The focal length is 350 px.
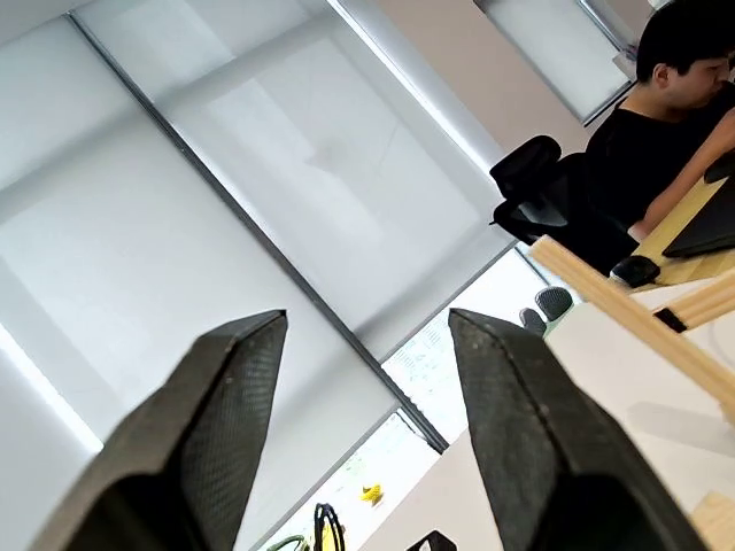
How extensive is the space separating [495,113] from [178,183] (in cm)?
140.5

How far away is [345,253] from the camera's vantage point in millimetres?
1561

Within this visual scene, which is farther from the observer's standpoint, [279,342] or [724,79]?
[724,79]

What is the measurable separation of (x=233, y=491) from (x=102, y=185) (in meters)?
1.761

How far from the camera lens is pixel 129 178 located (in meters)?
1.431

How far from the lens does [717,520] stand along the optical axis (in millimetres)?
229

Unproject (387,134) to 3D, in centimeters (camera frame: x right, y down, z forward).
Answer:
(10.1, -79.5, 171.9)

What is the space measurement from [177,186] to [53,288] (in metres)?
0.598

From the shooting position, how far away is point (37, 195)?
4.442ft

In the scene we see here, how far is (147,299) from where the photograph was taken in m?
1.360

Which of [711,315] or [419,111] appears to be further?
[419,111]

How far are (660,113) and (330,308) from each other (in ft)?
4.050

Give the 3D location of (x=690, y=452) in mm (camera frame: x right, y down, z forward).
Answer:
(282, 136, 300)

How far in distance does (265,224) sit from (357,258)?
1.393 feet

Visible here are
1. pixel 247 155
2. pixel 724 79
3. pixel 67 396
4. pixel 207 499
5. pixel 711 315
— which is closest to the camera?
pixel 207 499

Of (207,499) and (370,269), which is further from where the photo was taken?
(370,269)

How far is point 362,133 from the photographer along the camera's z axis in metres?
1.690

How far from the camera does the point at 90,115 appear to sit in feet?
4.730

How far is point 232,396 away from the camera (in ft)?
0.218

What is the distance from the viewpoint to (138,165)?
4.749 ft

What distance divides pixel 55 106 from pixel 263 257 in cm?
104.8

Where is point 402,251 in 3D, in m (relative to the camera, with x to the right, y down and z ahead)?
(0.166, -0.208, 1.628)

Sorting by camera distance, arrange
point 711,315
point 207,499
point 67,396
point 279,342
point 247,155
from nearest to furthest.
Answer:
point 207,499, point 279,342, point 711,315, point 67,396, point 247,155
